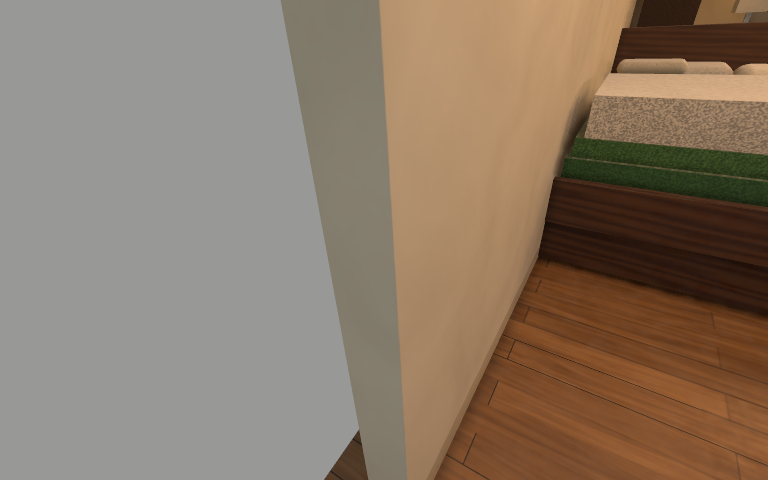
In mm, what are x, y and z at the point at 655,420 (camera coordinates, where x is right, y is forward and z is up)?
(784, 1007, -521)

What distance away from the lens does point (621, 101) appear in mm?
1260

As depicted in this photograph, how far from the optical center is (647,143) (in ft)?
4.19

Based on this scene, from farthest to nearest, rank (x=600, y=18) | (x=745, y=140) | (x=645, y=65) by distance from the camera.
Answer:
1. (x=645, y=65)
2. (x=600, y=18)
3. (x=745, y=140)

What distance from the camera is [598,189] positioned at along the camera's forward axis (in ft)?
4.51

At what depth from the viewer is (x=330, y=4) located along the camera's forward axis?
0.972ft

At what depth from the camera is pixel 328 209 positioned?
1.400 feet

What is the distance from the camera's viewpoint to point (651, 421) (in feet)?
3.30

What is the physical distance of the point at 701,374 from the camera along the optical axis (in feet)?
3.67

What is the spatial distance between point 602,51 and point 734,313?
1.40 m

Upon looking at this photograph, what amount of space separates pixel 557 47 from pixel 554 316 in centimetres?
95.6

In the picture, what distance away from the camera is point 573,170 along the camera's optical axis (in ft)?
4.72

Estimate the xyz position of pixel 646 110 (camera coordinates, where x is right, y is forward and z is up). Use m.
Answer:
(0.929, 1.233, 0.458)

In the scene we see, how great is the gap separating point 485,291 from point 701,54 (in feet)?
10.02

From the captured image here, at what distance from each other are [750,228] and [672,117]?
0.46 m

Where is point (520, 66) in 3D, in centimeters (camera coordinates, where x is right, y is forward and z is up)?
(25.2, 64.2, 32.0)

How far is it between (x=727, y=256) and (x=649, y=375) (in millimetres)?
546

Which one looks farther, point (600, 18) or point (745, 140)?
point (600, 18)

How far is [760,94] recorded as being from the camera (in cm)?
114.6

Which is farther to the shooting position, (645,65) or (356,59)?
(645,65)

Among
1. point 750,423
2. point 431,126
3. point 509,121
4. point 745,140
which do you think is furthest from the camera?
point 745,140

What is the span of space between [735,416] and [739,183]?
2.441ft

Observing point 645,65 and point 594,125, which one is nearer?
point 594,125
